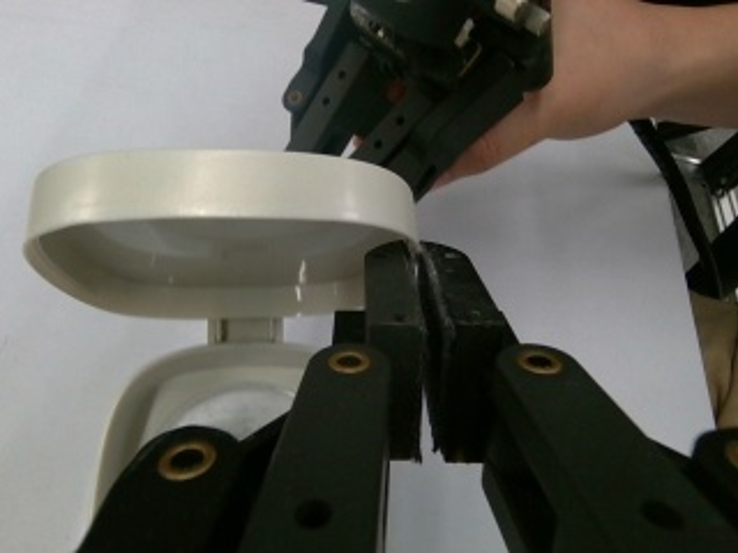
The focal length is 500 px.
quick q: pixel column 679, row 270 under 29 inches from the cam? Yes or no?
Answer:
Yes.
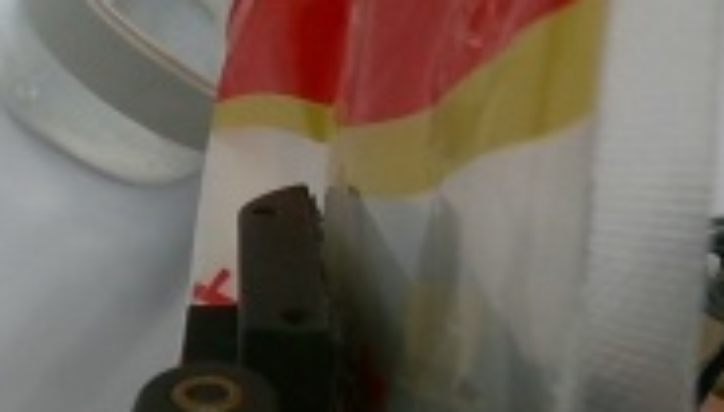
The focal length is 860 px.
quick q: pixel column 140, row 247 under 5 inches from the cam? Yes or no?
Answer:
No.
